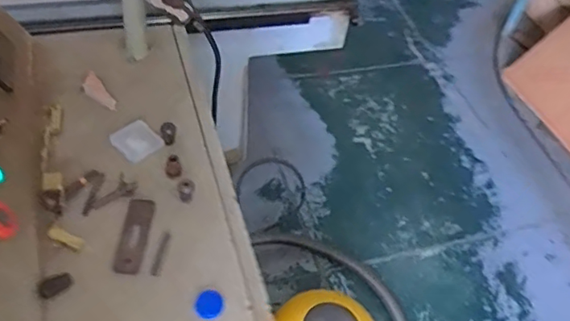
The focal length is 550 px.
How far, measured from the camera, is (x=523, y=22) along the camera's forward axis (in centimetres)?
261.7

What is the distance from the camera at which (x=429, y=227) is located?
188.7 centimetres

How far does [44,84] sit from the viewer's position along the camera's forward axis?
2.576 feet

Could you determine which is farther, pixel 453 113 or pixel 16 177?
pixel 453 113

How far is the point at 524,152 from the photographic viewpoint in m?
2.160

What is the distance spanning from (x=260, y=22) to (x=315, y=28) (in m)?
0.197

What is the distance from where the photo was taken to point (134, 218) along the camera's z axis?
2.179 ft

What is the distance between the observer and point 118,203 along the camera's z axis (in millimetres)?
673

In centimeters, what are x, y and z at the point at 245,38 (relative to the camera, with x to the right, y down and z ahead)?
(-10.6, -33.3, 149.6)

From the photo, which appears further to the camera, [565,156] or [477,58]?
[477,58]

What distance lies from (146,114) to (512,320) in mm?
1392

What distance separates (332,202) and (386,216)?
0.191 metres

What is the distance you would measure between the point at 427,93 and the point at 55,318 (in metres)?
2.044

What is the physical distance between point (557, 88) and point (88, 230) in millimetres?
2158

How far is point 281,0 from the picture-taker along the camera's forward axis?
144.6 cm

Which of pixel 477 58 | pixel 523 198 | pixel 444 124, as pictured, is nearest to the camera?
pixel 523 198

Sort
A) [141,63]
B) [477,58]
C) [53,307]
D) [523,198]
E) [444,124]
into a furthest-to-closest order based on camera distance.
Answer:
1. [477,58]
2. [444,124]
3. [523,198]
4. [141,63]
5. [53,307]

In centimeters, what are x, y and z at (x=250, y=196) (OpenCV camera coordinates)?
(-11.4, 11.9, 182.5)

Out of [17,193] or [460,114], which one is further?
[460,114]

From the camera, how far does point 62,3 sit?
1.278 m

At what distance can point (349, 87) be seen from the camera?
234.3 cm

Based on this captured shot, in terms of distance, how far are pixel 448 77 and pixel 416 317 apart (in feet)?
3.958

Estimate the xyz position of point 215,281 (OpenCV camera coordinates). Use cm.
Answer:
(-7.8, 13.5, 61.6)
